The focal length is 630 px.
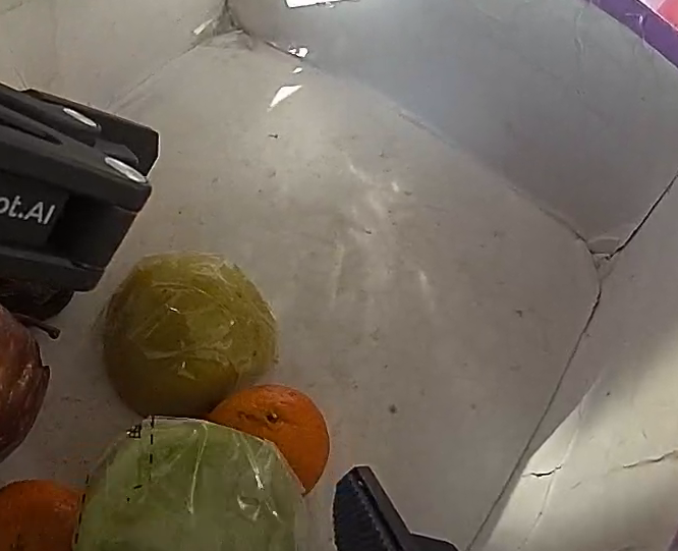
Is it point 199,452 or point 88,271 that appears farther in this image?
point 199,452

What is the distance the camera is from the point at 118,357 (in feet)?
0.653

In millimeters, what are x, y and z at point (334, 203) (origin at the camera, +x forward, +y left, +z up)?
(276, 1, 32)

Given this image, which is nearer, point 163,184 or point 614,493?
point 614,493

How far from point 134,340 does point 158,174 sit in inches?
3.82

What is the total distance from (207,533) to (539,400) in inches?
6.25

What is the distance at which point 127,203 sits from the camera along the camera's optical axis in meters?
0.091

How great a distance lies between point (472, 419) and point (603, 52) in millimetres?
159

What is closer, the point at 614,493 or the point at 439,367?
the point at 614,493

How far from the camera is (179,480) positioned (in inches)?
5.31

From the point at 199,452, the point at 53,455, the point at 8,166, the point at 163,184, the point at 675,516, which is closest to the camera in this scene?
the point at 8,166

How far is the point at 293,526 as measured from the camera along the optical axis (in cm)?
14.5

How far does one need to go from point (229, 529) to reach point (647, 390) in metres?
0.129

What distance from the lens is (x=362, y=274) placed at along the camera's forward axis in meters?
0.258

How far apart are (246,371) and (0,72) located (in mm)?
151

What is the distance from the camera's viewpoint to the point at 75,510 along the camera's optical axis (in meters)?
0.158

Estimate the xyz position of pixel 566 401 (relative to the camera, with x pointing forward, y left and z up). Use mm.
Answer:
(235, -93, -47)

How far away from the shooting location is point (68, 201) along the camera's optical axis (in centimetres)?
8.7

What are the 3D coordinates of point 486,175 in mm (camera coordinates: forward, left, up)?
(307, -75, 49)

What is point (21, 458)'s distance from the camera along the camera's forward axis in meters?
0.183

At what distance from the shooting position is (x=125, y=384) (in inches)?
7.81

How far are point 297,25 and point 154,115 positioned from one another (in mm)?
93

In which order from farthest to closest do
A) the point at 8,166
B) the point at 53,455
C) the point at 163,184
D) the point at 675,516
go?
the point at 163,184, the point at 53,455, the point at 675,516, the point at 8,166
